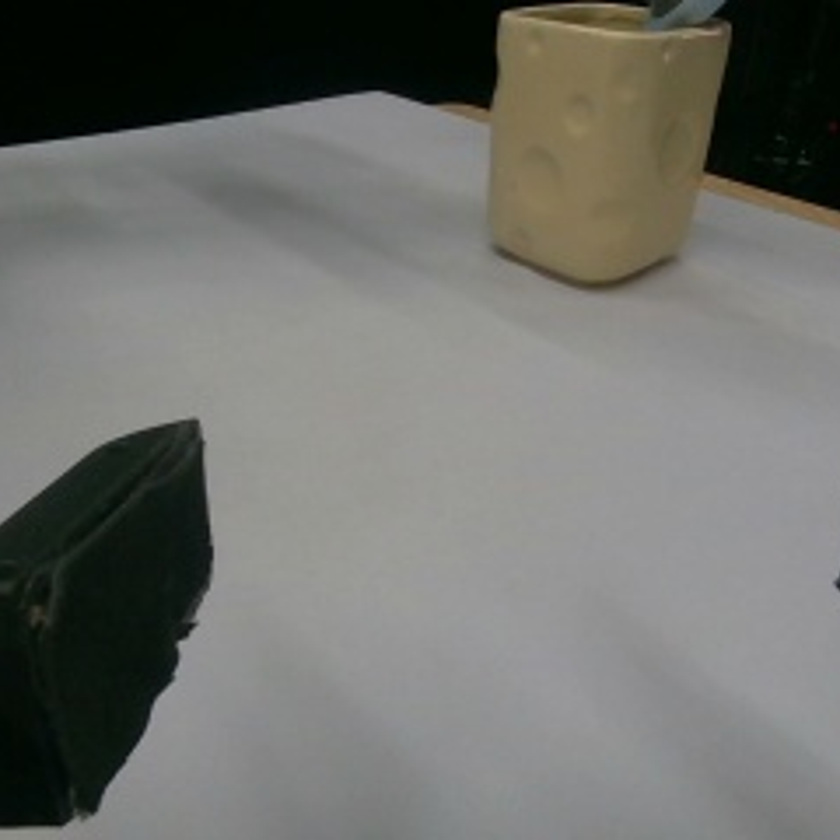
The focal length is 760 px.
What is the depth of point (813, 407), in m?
0.283
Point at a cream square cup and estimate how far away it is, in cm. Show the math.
Position in the image: (607, 141)
Edge pixels: (490, 137), (707, 145)
Span in the image = √((707 − 490)² + (145 − 137)²) = 217 px
Physical span ≈ 10.0 cm
Depth = focal length × physical span / span in the image = 760 × 10.0 / 217 = 35.0 cm
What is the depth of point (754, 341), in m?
0.324
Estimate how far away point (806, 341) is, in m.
0.325
